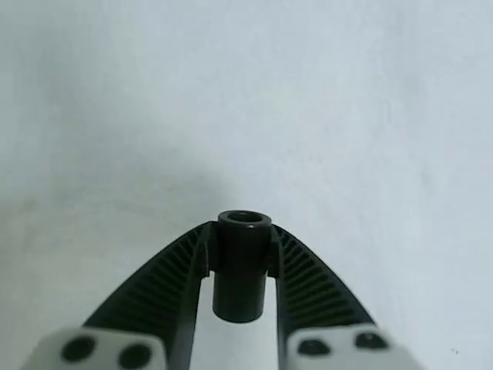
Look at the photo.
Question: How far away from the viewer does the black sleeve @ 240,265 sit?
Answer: 12.2 centimetres

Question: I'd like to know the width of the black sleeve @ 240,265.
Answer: 2.0 centimetres

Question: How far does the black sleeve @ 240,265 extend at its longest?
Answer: 4.1 centimetres

